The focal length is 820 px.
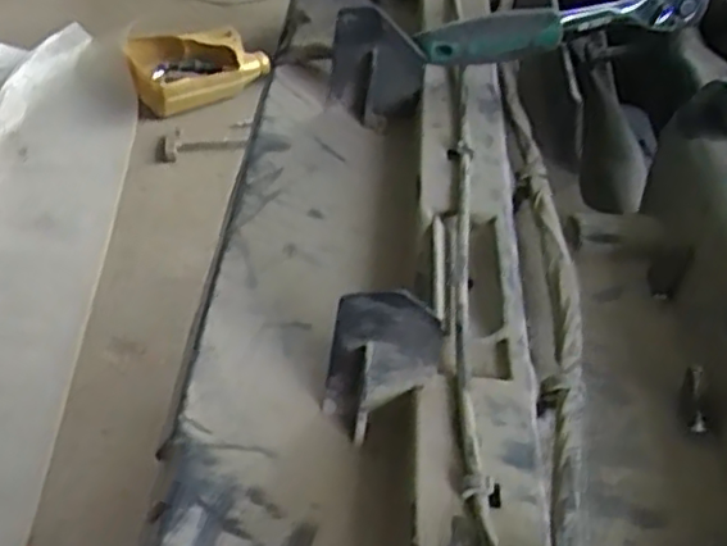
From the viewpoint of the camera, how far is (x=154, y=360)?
1333mm

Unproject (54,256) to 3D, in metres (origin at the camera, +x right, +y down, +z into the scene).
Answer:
(-0.553, -0.029, 1.476)

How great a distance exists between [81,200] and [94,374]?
14.14 inches

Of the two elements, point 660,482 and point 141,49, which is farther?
point 141,49

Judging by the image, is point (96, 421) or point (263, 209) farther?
point (96, 421)

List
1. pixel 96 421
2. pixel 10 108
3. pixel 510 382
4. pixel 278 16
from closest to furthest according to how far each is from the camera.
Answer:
pixel 510 382 → pixel 96 421 → pixel 10 108 → pixel 278 16

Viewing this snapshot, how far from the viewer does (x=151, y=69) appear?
1820 mm

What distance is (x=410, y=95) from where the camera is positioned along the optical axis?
0.395 m

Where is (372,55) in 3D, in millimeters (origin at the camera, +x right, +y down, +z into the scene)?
(4, -100, 377)

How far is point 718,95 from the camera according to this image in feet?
1.150

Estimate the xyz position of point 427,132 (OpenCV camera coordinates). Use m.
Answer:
(0.028, -0.062, 0.362)

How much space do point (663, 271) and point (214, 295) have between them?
178mm

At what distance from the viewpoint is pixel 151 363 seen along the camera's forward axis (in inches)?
52.46

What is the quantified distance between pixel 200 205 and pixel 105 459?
0.567m

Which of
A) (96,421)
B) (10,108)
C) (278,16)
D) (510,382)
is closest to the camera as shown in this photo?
(510,382)

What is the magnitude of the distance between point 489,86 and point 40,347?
1.155 metres

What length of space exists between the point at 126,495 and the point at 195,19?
1376 mm

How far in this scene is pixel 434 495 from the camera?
0.229 m

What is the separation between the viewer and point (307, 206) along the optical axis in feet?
1.122

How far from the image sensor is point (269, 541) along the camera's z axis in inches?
9.26

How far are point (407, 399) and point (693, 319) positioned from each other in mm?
119

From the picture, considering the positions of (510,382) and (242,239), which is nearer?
(510,382)

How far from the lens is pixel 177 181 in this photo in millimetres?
1658
